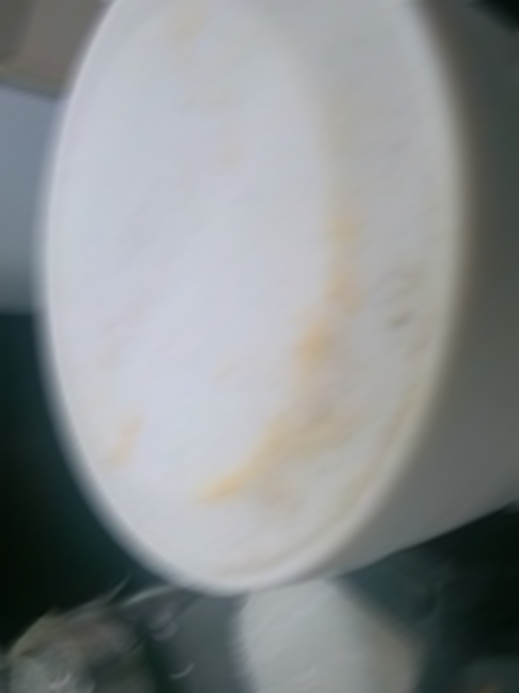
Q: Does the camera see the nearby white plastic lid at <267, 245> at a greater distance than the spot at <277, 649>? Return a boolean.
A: False
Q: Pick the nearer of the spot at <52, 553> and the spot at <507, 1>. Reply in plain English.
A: Looks like the spot at <507, 1>.
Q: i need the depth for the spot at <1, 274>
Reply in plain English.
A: The depth is 1692 millimetres.
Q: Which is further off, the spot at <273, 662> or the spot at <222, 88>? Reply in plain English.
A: The spot at <273, 662>, by depth.
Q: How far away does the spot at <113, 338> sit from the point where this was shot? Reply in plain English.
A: I'd estimate 73 millimetres.
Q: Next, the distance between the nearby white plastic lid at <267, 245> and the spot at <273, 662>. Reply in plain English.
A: ~133 millimetres
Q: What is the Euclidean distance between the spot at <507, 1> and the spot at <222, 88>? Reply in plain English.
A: roughly 38 millimetres
